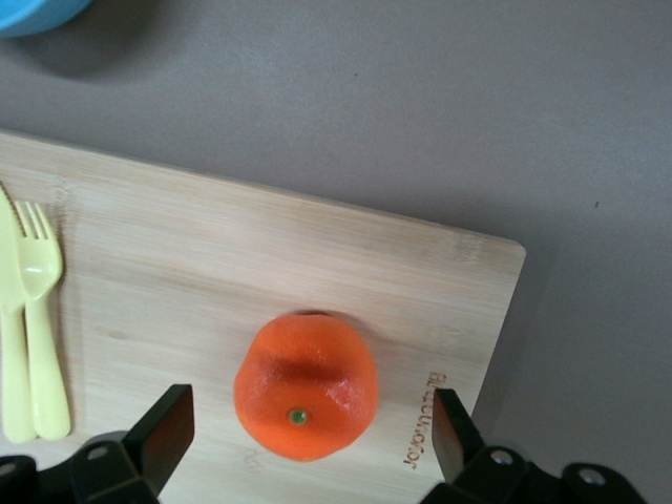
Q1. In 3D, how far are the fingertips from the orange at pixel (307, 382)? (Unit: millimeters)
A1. 27 millimeters.

